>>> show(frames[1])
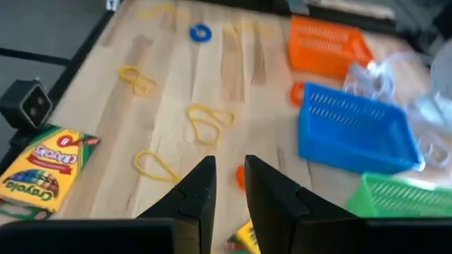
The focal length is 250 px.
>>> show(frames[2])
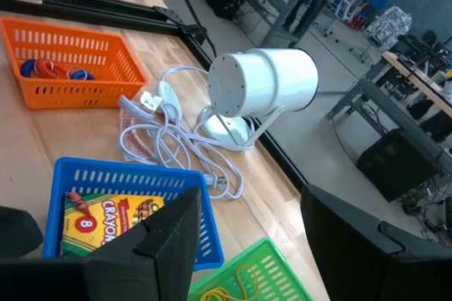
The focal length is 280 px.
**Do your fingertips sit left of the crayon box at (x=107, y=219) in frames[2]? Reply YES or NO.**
NO

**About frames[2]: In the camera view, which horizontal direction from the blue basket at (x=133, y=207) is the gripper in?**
right

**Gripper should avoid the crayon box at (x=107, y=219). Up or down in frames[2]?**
up

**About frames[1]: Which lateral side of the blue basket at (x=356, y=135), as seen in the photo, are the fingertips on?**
left

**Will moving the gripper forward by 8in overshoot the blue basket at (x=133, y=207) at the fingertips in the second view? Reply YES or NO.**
YES

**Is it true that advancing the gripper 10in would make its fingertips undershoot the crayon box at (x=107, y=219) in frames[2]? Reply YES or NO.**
NO

